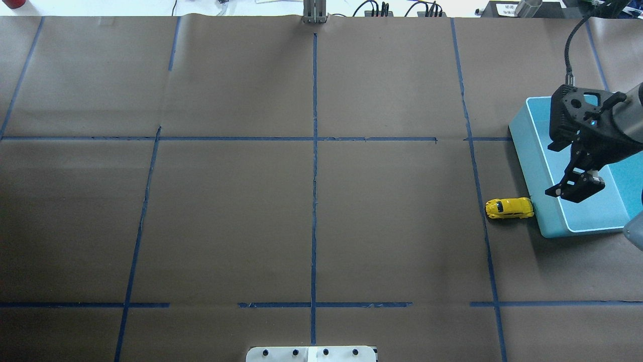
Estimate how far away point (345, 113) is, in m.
0.927
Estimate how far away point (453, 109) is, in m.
0.935
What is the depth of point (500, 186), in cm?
85.8
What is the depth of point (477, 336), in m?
0.736
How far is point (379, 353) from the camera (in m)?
0.723
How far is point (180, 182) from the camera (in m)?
0.853
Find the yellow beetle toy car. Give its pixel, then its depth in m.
(518, 207), 0.798 m
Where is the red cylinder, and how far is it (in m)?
(14, 4), 1.160 m
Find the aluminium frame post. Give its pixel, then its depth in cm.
(314, 11), 99.3 cm
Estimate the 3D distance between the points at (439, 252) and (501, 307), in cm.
16.9
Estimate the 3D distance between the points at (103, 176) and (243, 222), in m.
0.369
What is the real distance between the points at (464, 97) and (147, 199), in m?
0.848
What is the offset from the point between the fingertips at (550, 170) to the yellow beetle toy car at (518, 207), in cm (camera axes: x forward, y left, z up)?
16.6, -3.5, -7.9
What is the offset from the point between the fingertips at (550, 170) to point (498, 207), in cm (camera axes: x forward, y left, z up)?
16.7, 1.1, -8.0
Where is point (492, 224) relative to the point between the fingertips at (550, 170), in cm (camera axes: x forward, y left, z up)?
19.1, 1.3, -12.0
